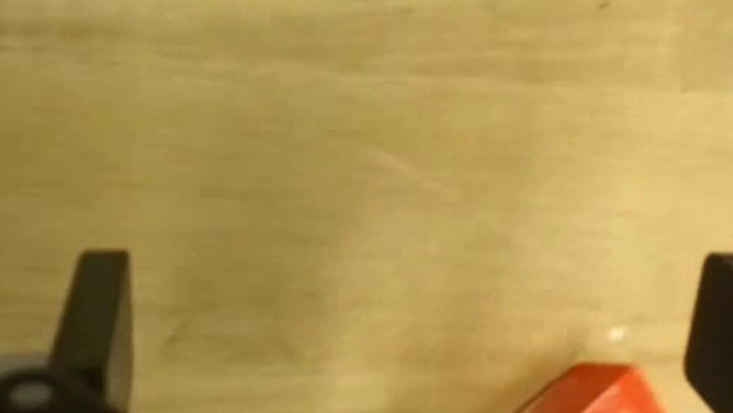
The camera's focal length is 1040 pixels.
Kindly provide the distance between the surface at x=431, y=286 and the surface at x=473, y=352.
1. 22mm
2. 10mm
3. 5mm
1. 22mm
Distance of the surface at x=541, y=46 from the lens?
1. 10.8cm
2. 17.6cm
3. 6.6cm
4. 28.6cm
4. 28.6cm
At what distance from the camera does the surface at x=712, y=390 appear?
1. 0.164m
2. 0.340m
1. 0.164m
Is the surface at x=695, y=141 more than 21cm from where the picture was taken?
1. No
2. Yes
2. Yes
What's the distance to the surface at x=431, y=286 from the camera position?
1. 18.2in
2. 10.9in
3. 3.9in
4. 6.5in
2. 10.9in
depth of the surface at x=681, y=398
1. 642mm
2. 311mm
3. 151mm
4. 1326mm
2. 311mm
